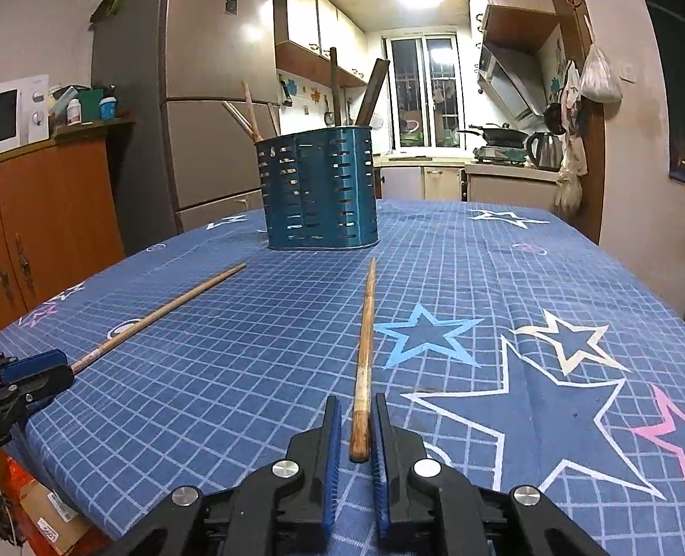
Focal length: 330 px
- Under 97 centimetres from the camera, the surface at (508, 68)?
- no
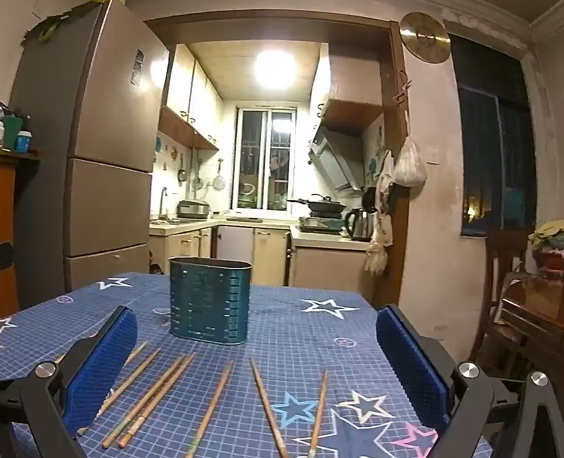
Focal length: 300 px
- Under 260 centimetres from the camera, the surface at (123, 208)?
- yes
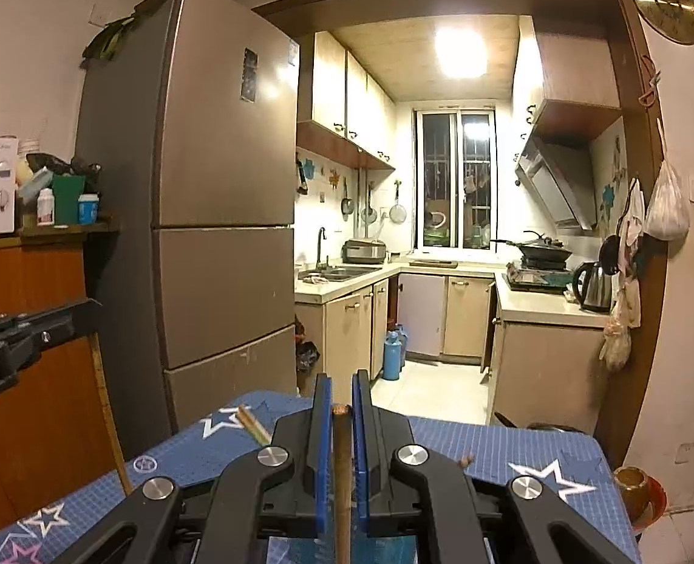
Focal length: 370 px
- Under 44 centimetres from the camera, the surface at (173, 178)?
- no
